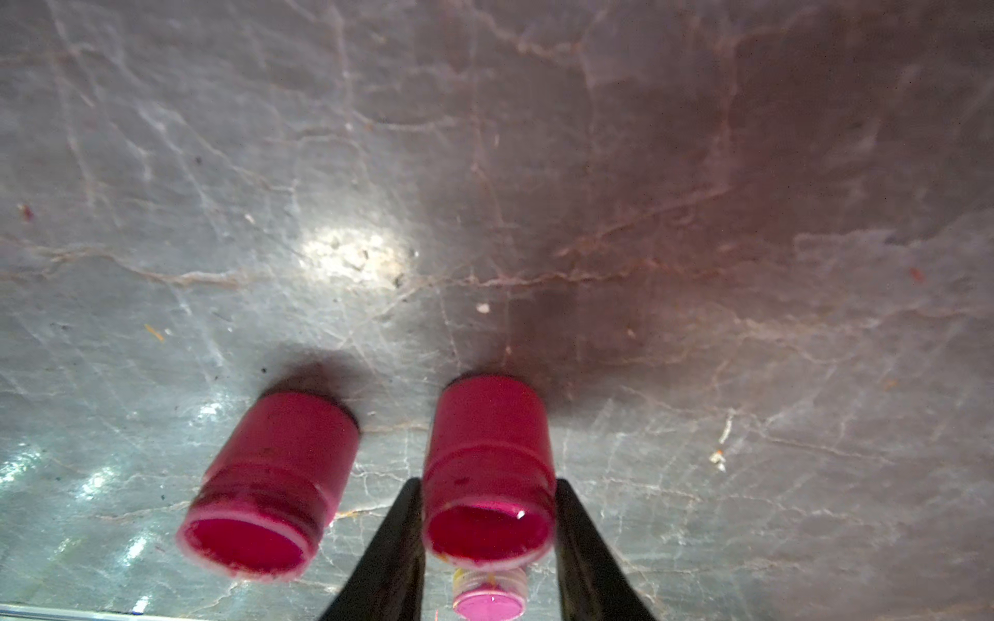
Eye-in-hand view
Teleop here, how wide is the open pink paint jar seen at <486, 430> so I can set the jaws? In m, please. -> 0.031
